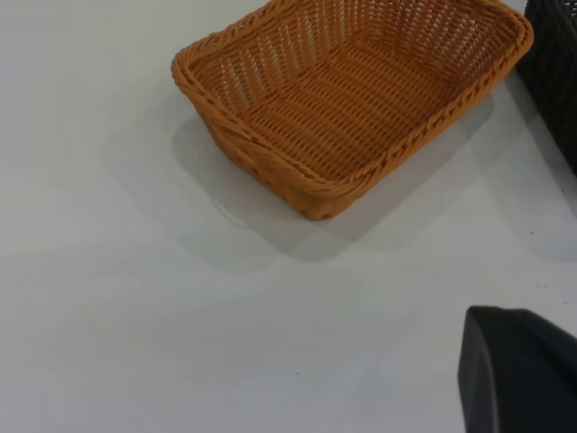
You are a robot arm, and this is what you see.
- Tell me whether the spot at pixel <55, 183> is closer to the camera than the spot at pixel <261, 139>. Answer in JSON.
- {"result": false}
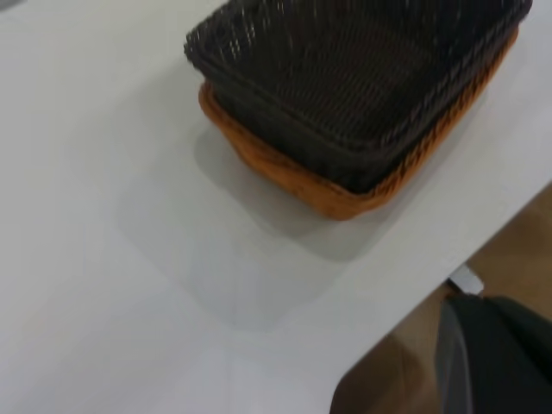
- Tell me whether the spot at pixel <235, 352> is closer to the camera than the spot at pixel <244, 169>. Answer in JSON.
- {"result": true}
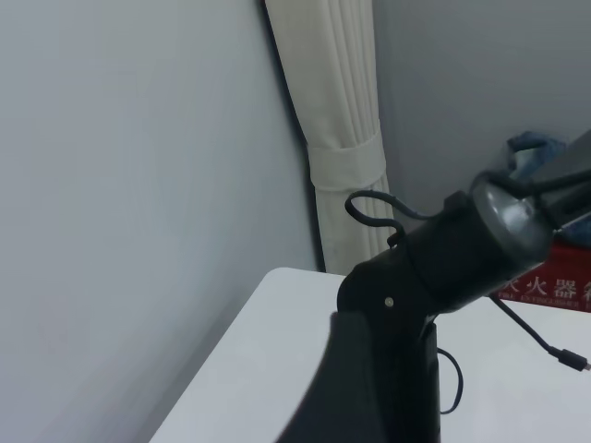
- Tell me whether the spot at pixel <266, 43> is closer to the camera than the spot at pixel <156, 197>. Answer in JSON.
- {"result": false}
